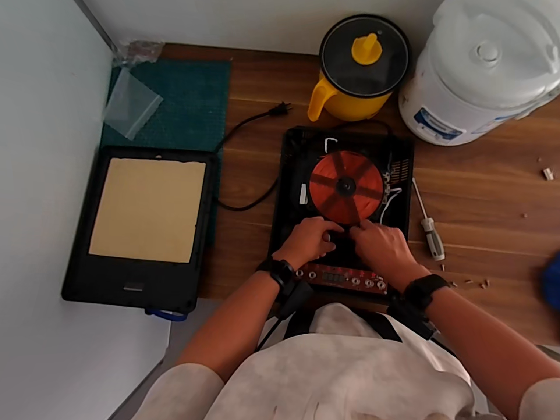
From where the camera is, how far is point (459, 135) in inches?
21.17

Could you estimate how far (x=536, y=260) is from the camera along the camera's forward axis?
0.59 meters

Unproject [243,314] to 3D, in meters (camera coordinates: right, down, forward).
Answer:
(-0.049, 0.138, 0.358)

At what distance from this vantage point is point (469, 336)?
1.103 feet

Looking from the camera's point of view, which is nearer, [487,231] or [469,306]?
[469,306]

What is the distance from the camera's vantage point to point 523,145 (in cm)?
62.7

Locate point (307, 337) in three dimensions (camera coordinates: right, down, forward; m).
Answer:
(0.033, 0.155, 0.330)

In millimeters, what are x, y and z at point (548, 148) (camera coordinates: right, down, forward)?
(618, -141, 625)

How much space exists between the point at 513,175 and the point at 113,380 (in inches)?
49.60

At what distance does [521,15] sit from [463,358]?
20.13 inches

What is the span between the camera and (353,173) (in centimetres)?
57.2

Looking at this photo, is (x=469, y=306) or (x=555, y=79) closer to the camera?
(x=469, y=306)

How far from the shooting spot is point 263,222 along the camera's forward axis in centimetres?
61.2

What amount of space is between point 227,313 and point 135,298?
337 mm

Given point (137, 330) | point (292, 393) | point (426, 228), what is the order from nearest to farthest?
point (292, 393) < point (426, 228) < point (137, 330)

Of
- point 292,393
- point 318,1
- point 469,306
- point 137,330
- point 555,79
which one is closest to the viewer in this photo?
point 292,393

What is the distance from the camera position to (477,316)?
0.34 meters

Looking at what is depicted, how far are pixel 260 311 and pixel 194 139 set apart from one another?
0.45m

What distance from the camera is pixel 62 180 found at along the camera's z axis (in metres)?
0.55

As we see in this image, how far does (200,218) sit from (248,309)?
292mm

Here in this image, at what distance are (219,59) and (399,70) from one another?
0.43m

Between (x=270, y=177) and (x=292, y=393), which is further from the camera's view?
(x=270, y=177)

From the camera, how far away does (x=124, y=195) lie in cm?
62.5
